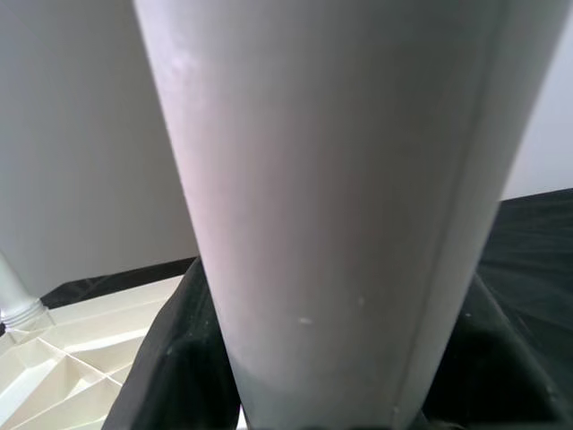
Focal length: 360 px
Work out how far point (484,30) is from the camera's viewpoint. Use inches. Return JSON. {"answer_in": 1.5}
Give me the depth of point (261,408). Use inches. Return JSON. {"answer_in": 2.4}
Point (351,103) and point (252,415): which one is nearer to the camera? Return JSON. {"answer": "point (351,103)"}
